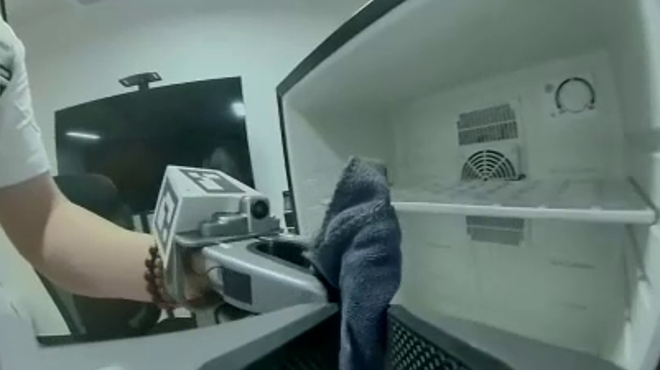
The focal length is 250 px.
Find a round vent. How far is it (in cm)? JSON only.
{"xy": [489, 161], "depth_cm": 32.3}
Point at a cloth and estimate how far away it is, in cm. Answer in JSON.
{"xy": [361, 260], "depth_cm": 10.2}
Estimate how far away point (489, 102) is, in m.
0.319
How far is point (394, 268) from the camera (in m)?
0.099
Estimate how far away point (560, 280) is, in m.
0.273
